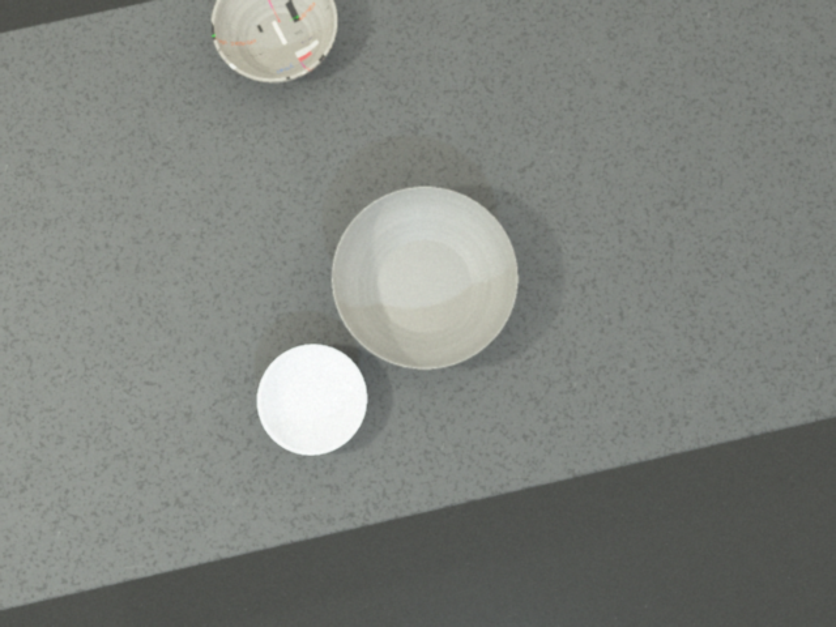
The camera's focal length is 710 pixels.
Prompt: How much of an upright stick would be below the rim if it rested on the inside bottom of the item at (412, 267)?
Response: 5 cm.

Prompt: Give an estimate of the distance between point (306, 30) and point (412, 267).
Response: 29 cm.

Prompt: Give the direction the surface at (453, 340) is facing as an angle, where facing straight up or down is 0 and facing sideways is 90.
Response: 37°.

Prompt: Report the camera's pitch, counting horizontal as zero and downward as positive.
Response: 81°.

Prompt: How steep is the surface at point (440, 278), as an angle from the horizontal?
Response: 0°.

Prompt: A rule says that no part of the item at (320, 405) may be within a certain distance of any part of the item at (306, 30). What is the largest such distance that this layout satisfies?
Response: 27 cm.

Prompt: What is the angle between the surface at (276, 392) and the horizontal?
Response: 44°.

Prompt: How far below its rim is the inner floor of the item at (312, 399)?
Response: 2 cm.

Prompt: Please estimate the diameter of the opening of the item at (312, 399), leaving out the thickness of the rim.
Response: 10 cm.

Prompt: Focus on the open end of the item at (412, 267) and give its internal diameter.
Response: 18 cm.

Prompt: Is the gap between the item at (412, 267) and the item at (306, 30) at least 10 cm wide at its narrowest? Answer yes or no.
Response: Yes.

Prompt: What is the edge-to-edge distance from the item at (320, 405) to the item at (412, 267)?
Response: 2 cm.

